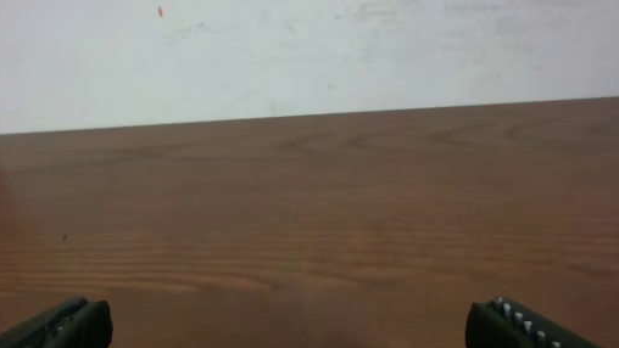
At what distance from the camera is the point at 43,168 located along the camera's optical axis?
51.9 centimetres

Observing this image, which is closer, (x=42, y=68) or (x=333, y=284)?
(x=333, y=284)

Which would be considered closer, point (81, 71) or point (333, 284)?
point (333, 284)

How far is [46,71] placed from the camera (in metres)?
0.577

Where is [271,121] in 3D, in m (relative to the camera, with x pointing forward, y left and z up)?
(0.609, 0.060, 0.081)

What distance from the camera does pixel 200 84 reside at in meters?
0.591

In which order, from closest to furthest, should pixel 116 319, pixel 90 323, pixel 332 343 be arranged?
pixel 90 323, pixel 332 343, pixel 116 319

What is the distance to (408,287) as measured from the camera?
315mm

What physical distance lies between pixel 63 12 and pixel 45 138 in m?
0.198

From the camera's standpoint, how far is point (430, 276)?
1.059 ft

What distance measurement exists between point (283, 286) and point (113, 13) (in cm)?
45.7

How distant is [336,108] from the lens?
61.3 cm

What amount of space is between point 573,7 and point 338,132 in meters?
0.354

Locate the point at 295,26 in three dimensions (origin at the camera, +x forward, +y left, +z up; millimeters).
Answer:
(551, 20, 205)

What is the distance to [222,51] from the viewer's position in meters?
0.567

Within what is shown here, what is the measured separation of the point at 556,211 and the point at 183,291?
35.2 centimetres

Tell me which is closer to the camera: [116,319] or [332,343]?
[332,343]

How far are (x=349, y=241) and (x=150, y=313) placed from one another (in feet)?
0.588

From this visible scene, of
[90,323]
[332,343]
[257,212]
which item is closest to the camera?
[90,323]

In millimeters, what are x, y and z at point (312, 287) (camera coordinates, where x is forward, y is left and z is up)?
(319, -2, -92)

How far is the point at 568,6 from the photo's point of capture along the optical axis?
546mm

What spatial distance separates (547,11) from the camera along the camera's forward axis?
0.547 metres

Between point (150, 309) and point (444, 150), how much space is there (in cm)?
37.7
